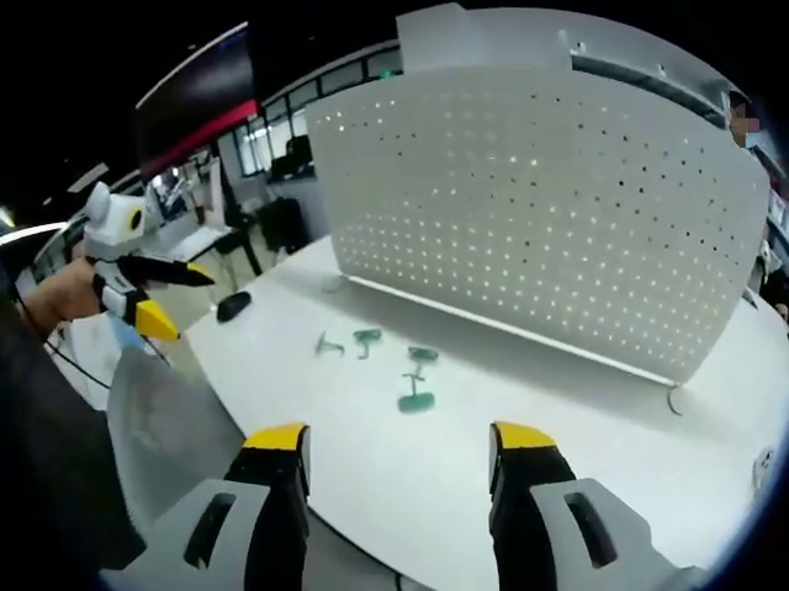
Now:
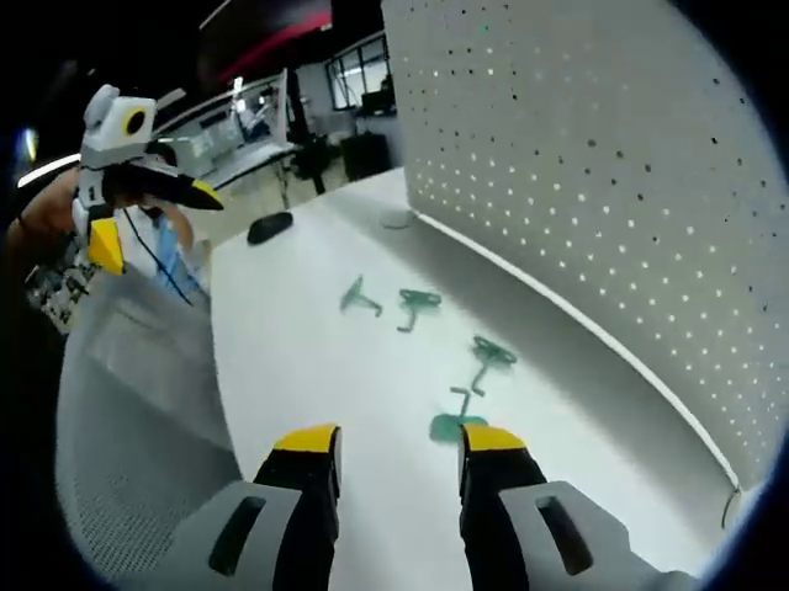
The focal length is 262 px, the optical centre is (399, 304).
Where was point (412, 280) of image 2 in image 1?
[359, 324]
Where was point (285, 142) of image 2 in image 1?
[223, 226]
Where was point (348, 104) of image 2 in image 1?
[256, 168]
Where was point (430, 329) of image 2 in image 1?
[379, 352]
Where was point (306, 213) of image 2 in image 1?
[257, 290]
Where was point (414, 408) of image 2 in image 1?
[384, 399]
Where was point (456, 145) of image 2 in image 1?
[370, 225]
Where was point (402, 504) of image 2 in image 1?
[398, 455]
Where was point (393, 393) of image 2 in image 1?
[369, 395]
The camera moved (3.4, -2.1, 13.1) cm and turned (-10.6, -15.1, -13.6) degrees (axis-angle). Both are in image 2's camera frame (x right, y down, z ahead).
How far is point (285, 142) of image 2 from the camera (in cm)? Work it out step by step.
In image 1: (223, 226)
Lens distortion: too large to triangulate
Depth by eye ≈ 58.9 cm
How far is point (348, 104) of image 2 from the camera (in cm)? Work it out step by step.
In image 1: (256, 168)
Lens distortion: too large to triangulate
Depth by eye ≈ 392.9 cm
